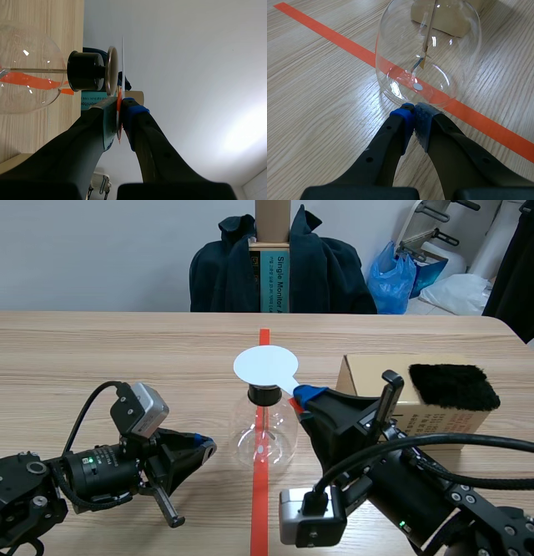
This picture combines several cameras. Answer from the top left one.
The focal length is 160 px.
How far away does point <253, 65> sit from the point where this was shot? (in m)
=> 0.995 meters.
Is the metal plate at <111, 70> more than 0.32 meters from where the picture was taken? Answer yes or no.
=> No.
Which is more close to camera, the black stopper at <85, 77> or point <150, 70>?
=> The black stopper at <85, 77>.
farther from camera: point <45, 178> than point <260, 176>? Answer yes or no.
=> No.
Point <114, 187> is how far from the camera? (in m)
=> 2.354 meters.
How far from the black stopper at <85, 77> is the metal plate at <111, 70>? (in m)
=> 0.024 meters.
